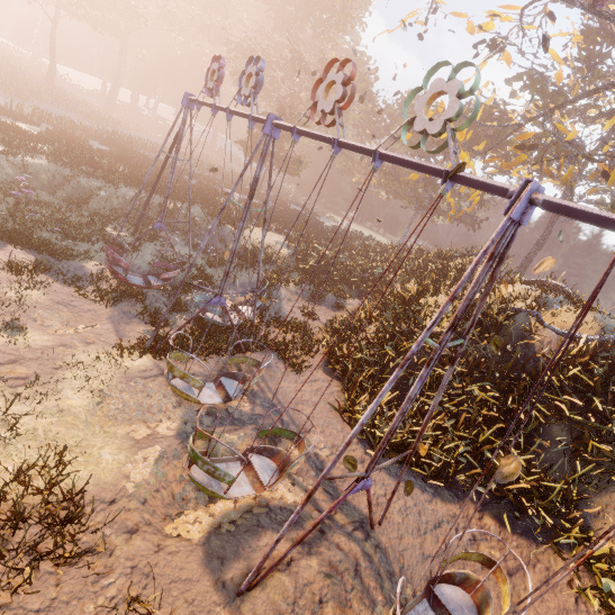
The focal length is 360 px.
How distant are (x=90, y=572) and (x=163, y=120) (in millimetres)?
94611

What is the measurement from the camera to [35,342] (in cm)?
820

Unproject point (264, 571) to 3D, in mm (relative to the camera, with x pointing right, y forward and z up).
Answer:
(-606, 5054, -3812)

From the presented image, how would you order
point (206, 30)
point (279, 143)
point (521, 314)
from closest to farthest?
point (521, 314) → point (279, 143) → point (206, 30)

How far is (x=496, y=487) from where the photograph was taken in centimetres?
832

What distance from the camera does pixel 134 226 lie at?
678 inches

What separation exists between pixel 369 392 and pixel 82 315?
334 inches

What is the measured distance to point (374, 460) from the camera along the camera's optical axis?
5.12m

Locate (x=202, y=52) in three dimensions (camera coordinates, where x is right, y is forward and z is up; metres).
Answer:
(-17.93, 64.94, 44.04)

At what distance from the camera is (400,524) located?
7.03 m

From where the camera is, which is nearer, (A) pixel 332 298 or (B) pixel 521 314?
(B) pixel 521 314

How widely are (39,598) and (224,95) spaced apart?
8764 centimetres

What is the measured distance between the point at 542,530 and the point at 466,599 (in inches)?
135

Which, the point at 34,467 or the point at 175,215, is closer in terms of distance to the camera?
the point at 34,467

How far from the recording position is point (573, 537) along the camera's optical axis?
7482 millimetres

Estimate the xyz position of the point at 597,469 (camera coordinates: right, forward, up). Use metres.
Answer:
(7.16, 8.44, -4.00)

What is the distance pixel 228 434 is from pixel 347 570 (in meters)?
3.48

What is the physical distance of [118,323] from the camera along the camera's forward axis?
1020cm

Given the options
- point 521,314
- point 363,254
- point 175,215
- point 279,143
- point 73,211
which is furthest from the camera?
point 279,143

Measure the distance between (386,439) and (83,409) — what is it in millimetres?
5795

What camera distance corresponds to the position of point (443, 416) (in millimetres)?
9631

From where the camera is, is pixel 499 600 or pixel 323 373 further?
pixel 323 373

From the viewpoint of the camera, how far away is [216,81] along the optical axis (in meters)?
10.8
